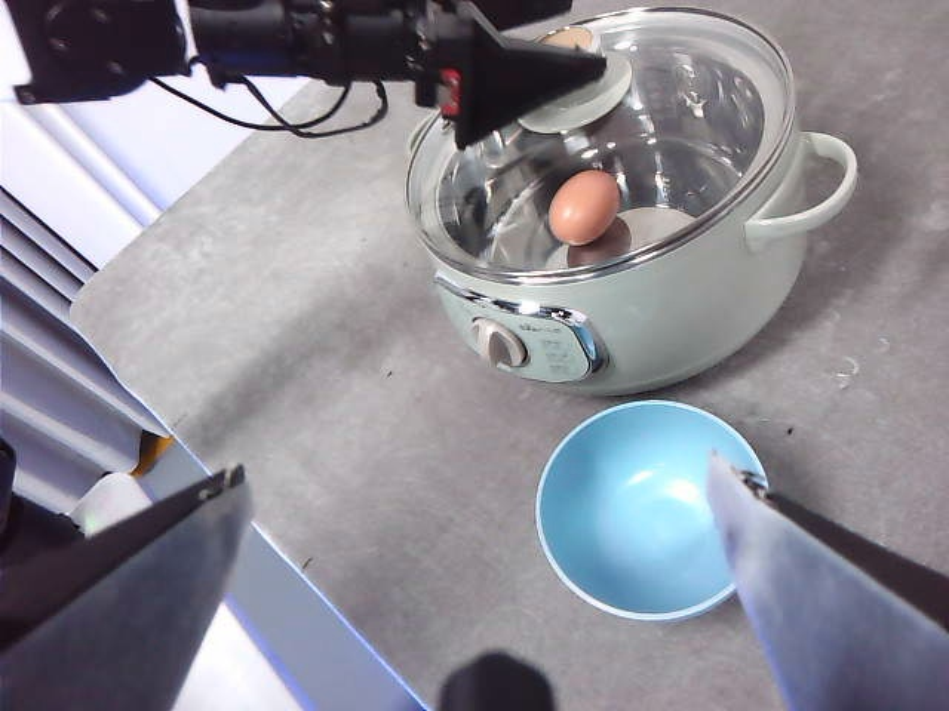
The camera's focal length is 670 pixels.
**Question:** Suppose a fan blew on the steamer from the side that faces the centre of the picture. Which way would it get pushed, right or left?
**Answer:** right

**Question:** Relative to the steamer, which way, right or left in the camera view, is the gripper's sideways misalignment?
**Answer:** left

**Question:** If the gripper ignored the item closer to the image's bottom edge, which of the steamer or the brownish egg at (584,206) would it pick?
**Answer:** the brownish egg

